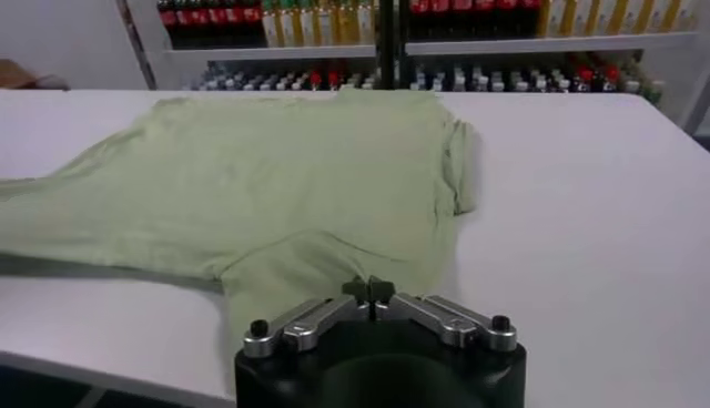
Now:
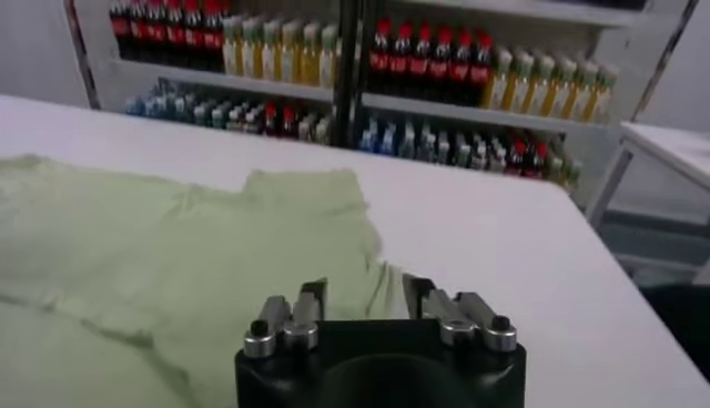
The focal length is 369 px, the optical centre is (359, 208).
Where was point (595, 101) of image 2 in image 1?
[678, 5]
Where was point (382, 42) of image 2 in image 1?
out of view
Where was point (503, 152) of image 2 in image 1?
[566, 83]
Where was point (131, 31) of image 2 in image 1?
[178, 19]
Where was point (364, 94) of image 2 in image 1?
[407, 44]
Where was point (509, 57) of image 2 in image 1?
out of view
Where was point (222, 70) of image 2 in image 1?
[265, 43]
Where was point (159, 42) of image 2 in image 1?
[203, 25]
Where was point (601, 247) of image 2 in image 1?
[694, 149]
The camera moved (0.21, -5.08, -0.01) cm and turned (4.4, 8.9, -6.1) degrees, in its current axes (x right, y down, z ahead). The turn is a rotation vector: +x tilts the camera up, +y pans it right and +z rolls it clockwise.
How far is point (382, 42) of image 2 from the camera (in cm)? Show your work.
Same point in image 1: out of view, so can't triangulate
Estimated depth ≈ 127.2 cm
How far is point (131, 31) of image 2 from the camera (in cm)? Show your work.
Same point in image 1: (178, 19)
Lens distortion: small
Without the rotation = (178, 19) rotated by (-4.4, -8.9, 6.1) degrees = (131, 17)
Parallax in y = 17 - 31 = -14 px
Pixels from centre = 17 - 208 = -191 px
Depth = (focal length * move down - pixels from centre * move ahead) / parallax = (369 * (-5.08) - (-191) * (-0.01)) / (-14) = (-1874.52 - 1.91) / (-14) = -1876.43 / (-14) = 134.0 cm
